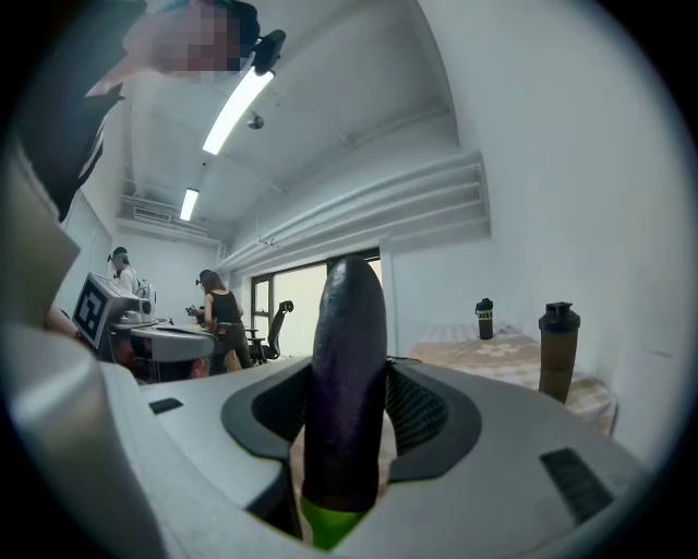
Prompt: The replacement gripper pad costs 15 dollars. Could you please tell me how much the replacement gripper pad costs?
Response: 15 dollars

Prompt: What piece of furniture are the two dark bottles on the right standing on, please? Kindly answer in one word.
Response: Table

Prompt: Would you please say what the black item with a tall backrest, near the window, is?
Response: An office chair

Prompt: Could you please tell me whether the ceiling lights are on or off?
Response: Switched on

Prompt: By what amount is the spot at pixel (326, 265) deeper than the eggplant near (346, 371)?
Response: About 2.40 m.

